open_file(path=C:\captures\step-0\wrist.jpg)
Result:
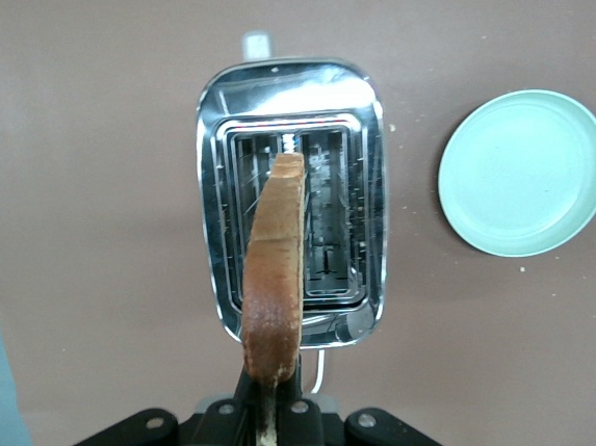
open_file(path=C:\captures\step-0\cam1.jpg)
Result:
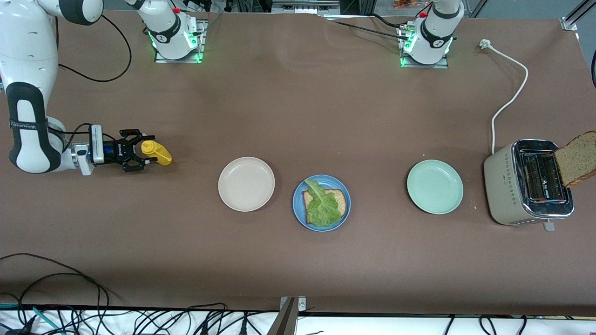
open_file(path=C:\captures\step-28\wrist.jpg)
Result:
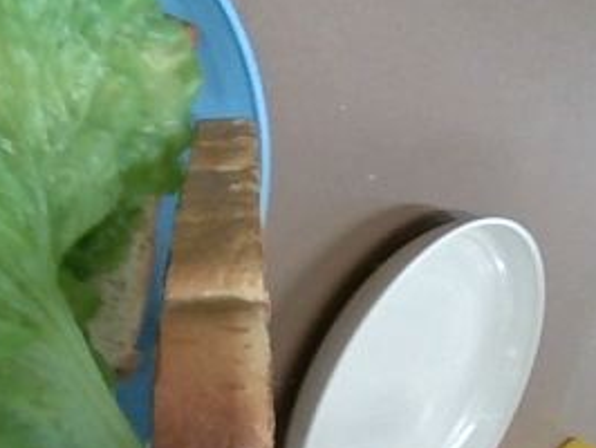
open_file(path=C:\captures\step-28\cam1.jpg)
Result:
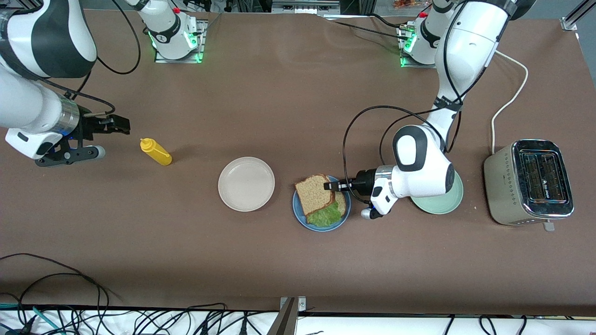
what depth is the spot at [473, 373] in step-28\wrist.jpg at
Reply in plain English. 51.5 cm from the camera.
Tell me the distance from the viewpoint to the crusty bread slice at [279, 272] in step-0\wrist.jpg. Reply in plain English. I'd say 13.3 cm.
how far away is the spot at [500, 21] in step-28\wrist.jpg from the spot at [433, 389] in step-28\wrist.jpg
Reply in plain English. 20.4 cm or so.
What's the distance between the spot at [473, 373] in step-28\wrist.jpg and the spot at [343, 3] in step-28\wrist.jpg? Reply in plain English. Around 26.1 cm, point to point.
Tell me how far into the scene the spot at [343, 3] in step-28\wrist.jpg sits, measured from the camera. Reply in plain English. Depth: 34.0 cm.
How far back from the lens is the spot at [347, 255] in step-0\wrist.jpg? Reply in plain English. Somewhere near 34.0 cm.
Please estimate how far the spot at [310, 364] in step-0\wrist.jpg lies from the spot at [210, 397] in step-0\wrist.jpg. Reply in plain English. Somewhere around 15.6 cm.
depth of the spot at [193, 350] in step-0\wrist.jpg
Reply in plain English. Close to 56.6 cm.
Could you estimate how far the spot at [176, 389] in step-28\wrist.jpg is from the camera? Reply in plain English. It's about 12.7 cm away.
